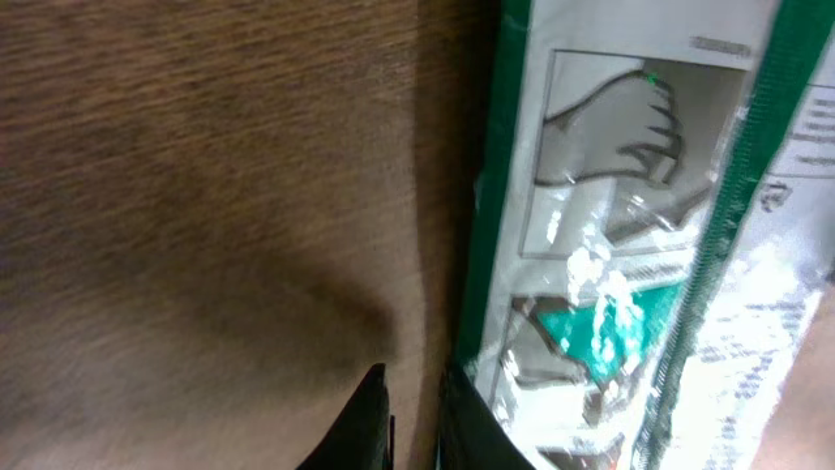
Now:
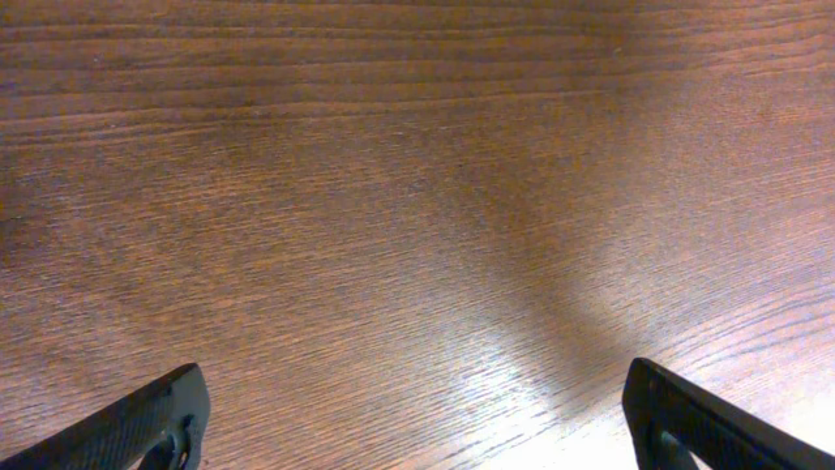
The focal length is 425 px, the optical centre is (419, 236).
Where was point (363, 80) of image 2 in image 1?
out of view
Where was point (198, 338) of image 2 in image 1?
out of view
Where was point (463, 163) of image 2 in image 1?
[207, 78]
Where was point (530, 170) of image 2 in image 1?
[382, 74]
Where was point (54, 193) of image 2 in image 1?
out of view
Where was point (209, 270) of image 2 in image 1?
out of view
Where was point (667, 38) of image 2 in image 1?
out of view
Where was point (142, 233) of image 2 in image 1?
out of view
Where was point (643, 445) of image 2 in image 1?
on the gripper
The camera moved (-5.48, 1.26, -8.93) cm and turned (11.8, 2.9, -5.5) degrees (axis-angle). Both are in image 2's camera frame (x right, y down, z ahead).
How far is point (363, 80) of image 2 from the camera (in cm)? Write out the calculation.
Same point in image 1: out of view, so can't triangulate
Depth: about 14.4 cm
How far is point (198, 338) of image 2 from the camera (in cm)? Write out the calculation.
Same point in image 1: out of view, so can't triangulate
Depth: about 14.0 cm
